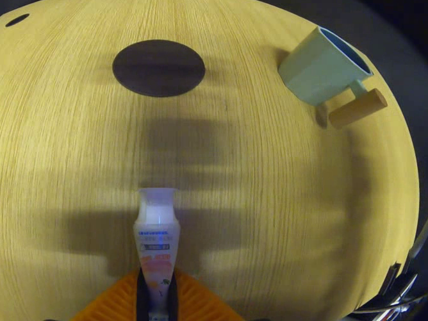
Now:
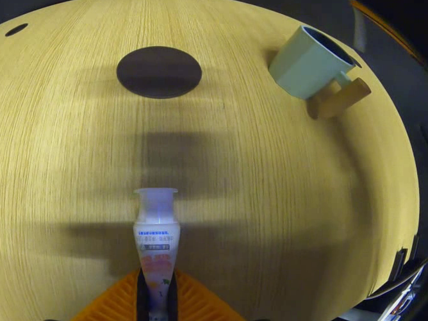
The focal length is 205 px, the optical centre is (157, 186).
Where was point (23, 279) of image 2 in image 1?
[9, 278]
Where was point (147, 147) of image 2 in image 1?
[140, 147]
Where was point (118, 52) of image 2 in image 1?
[117, 45]
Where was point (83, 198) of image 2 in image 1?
[69, 201]
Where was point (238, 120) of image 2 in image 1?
[240, 123]
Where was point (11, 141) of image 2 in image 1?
[0, 136]
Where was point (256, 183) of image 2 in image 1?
[255, 193]
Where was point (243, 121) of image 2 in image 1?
[246, 124]
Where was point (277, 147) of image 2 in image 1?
[281, 155]
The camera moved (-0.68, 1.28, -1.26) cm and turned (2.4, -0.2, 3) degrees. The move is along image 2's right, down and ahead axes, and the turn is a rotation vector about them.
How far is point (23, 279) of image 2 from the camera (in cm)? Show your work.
In image 1: (9, 278)
Lens distortion: too large to triangulate
Depth by eye ≈ 16.0 cm
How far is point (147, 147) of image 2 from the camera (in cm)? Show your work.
In image 1: (140, 147)
Lens distortion: too large to triangulate
Depth by eye ≈ 18.2 cm
